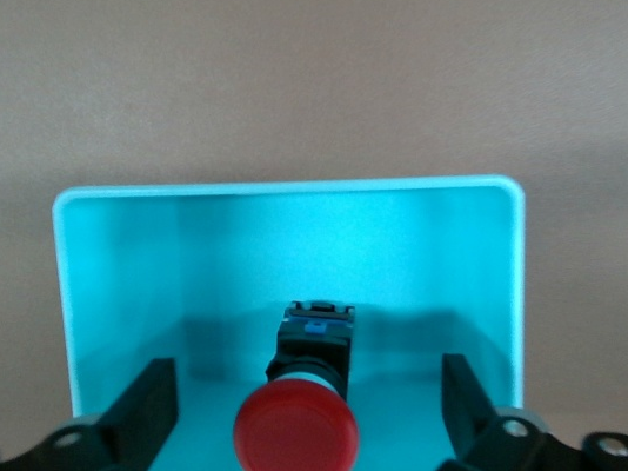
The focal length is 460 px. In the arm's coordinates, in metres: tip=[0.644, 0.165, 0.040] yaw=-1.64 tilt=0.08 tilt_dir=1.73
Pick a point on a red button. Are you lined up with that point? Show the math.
Red button: at (295, 430)
Going straight down, the gripper lands at: (311, 367)
Offset right in the picture ≈ -0.001 m
Offset up in the picture ≈ -0.004 m
Picture right, in the arm's axes = (cos(yaw), sin(yaw)) = (cos(-1.64), sin(-1.64)) = (-0.069, -0.998)
Picture up, in the arm's axes = (-sin(yaw), cos(yaw)) = (0.998, -0.069)
Move = offset right × picture right + offset up × picture up = -0.001 × (-0.069, -0.998) + (-0.004) × (0.998, -0.069) = (-0.004, 0.001) m
Goal = tip + move = (0.644, 0.165) + (-0.004, 0.001) = (0.640, 0.166) m
Distance to move = √((-0.004)² + 0.001²) = 0.004 m
Lined up (within 0.02 m)? 0.004 < 0.02, so yes
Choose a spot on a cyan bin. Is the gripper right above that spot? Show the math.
Cyan bin: at (288, 193)
Going straight down, the gripper lands at: (311, 367)
Offset right in the picture ≈ -0.016 m
Offset up in the picture ≈ 0.058 m
Picture right, in the arm's axes = (cos(yaw), sin(yaw)) = (cos(-1.64), sin(-1.64)) = (-0.069, -0.998)
Picture up, in the arm's axes = (-sin(yaw), cos(yaw)) = (0.998, -0.069)
Move = offset right × picture right + offset up × picture up = -0.016 × (-0.069, -0.998) + 0.058 × (0.998, -0.069) = (0.059, 0.012) m
Goal = tip + move = (0.644, 0.165) + (0.059, 0.012) = (0.703, 0.177) m
Distance to move = √(0.059² + 0.012²) = 0.060 m
Lined up (within 0.02 m)? 0.060 ≥ 0.02, so no
